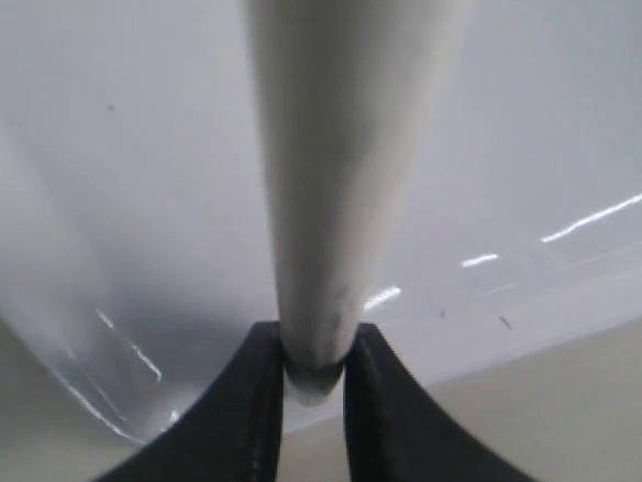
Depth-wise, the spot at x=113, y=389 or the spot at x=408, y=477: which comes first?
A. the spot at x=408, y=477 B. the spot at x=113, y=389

A.

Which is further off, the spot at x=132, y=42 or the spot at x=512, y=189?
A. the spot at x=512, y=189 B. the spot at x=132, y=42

A.

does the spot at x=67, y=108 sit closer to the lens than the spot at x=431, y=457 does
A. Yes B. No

B.

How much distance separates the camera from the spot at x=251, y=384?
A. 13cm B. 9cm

B.

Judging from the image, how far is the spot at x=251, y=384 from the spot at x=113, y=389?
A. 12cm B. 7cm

B.

